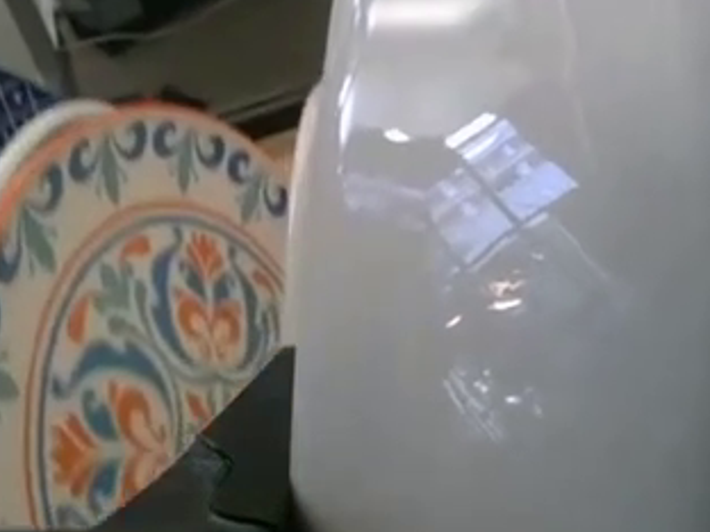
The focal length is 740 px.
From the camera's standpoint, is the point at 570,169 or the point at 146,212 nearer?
the point at 570,169

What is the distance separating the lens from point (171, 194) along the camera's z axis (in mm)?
218

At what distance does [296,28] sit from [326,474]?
85.43 inches

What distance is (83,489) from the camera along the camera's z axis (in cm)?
16.4

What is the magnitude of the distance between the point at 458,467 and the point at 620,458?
1.2 cm

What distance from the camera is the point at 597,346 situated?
5.6cm

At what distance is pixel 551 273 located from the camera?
58mm

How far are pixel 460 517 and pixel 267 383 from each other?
37 millimetres

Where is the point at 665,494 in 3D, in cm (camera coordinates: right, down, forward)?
(2.2, 1.6, 5.4)

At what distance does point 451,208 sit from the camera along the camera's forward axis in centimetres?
6.2

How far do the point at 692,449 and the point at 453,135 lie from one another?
0.030 metres

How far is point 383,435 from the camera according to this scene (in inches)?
2.48

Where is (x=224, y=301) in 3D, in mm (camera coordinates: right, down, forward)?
(-41, 11, 229)

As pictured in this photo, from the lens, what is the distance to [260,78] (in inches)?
77.30

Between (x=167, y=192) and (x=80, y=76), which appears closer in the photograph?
(x=167, y=192)

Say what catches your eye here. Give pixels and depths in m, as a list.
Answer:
- floral plate [119, 346]: 0.186 m
- white plate [585, 244]: 0.057 m

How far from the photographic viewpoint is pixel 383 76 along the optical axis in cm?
6.7

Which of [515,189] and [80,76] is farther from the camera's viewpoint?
[80,76]
